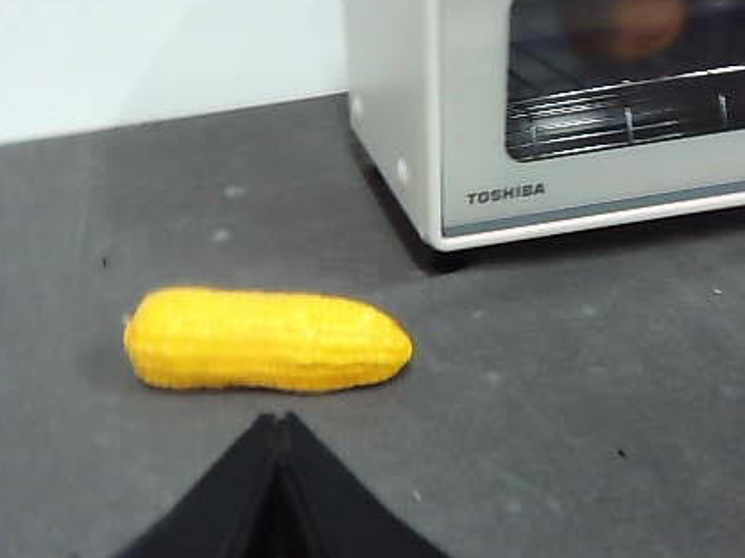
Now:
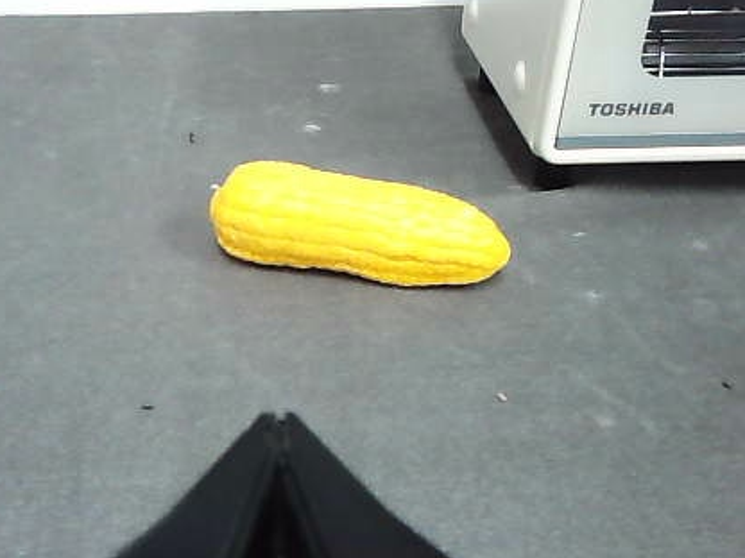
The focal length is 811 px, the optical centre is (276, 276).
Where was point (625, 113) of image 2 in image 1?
[501, 198]
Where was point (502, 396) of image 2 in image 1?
[417, 494]
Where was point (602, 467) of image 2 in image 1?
[514, 555]
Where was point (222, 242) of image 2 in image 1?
[139, 374]
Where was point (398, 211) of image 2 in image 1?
[300, 323]
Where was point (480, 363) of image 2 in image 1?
[394, 463]
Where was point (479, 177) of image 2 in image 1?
[381, 268]
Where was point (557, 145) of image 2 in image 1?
[445, 234]
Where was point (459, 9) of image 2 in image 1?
[348, 101]
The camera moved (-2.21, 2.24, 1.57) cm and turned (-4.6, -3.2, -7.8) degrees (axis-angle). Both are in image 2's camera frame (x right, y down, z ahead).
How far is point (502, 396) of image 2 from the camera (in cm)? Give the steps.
Match in image 1: (417, 494)
Lens distortion: small
Corrected for the turn = (417, 494) rotated by (4.6, 3.2, 7.8) degrees = (435, 447)
Shift in x = 435 - 502 = -67 px
Pixels from centre = 435 - 276 = 159 px
Depth = (focal length * move right - pixels from centre * move ahead) / shift = (811 * (-2.21) - 159 * 1.57) / (-67) = (-1792.31 - 249.63) / (-67) = -2041.94 / (-67) = 30.5 cm
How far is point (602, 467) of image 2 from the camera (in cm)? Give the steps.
Match in image 1: (514, 555)
Lens distortion: small
Corrected for the turn = (514, 555) rotated by (4.6, 3.2, 7.8) degrees = (521, 520)
Shift in x = 521 - 602 = -81 px
Pixels from centre = 521 - 276 = 245 px
Depth = (focal length * move right - pixels from centre * move ahead) / shift = (811 * (-2.21) - 245 * 1.57) / (-81) = (-1792.31 - 384.65) / (-81) = -2176.96 / (-81) = 26.9 cm
